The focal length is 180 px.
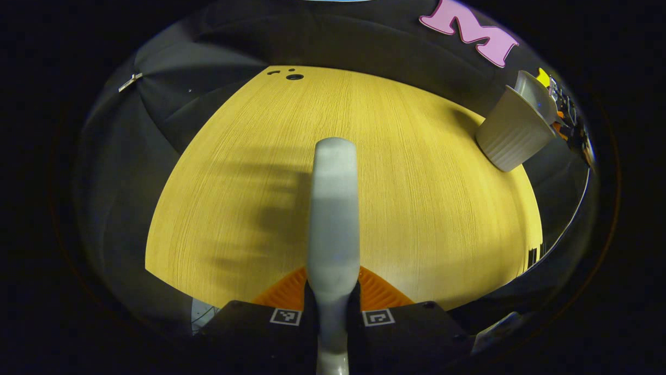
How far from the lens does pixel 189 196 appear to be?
0.720 ft

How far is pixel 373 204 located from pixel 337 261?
17.1 cm

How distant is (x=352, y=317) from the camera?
69 mm

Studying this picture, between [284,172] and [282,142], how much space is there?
0.074 meters

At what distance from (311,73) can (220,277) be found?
63.5 centimetres

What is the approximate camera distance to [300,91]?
15.43 inches

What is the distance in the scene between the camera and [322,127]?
32.9cm

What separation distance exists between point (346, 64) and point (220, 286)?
0.732 metres

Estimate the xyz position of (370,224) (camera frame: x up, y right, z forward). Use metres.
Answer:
(-0.061, 0.054, 0.245)

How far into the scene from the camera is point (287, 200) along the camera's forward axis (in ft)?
0.800

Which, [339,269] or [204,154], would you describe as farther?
[204,154]

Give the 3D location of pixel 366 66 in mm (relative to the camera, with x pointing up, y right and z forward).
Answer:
(471, 119, 458)

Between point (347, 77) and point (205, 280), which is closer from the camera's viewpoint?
point (205, 280)

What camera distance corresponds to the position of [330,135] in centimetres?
32.1

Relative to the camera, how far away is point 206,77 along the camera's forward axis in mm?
373

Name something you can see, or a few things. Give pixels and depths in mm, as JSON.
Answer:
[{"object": "small broom", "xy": [334, 206], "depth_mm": 120}, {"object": "worktop", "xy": [418, 206], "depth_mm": 270}]

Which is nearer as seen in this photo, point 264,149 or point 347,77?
point 264,149

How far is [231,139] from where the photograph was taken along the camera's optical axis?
286 millimetres
